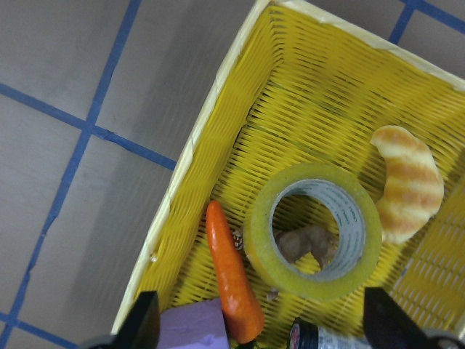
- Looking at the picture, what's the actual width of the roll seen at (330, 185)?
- ~0.112 metres
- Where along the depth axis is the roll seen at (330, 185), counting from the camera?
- ~0.286 metres
